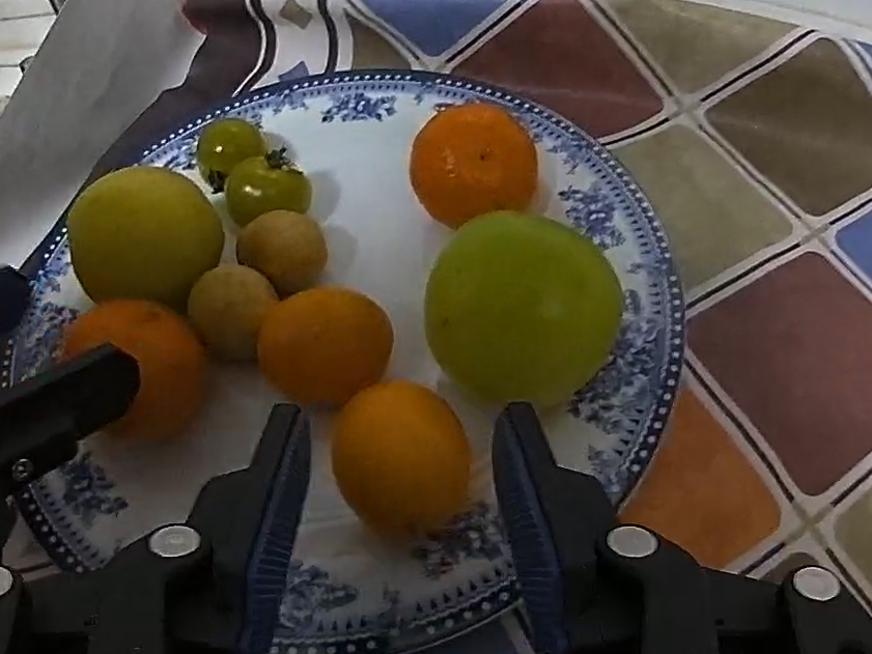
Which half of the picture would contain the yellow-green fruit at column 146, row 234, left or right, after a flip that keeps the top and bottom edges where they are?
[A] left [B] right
[B] right
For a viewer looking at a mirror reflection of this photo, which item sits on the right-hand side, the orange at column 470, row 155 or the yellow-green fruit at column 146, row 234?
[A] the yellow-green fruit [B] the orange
[A] the yellow-green fruit
